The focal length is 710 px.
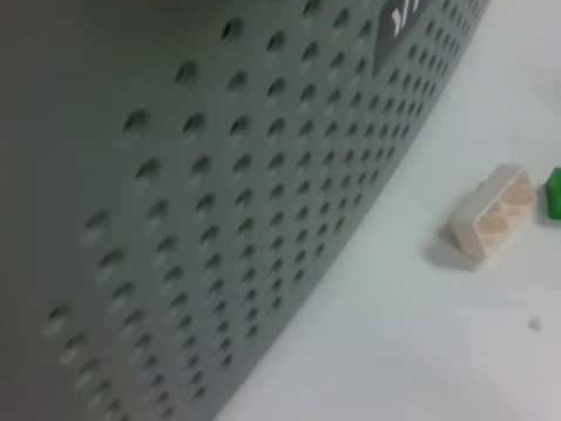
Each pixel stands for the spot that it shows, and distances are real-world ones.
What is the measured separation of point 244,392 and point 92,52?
15.8 cm

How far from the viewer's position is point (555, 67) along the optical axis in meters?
0.29

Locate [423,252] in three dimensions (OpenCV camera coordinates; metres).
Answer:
(0.048, 0.014, 0.243)

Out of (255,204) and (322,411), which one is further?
(322,411)

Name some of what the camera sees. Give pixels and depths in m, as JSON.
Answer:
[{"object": "white block", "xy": [492, 215], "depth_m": 0.237}, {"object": "bin wall", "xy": [181, 208], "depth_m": 0.112}]

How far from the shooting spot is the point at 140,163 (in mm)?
95

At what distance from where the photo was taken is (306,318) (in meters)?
0.23

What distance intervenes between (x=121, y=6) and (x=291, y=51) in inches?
1.88

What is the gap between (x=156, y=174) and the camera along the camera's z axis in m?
0.10

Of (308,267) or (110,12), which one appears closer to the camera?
(110,12)

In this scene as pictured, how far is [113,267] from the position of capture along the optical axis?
0.337 ft

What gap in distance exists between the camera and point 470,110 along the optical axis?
0.28 meters

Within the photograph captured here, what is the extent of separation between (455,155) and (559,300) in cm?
6.4

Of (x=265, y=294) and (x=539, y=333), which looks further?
(x=539, y=333)

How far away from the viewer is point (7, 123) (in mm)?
69

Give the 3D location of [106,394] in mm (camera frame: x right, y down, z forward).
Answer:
(-30, 32, 124)

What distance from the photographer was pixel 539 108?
0.917 feet

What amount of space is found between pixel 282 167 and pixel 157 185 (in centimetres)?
4.2
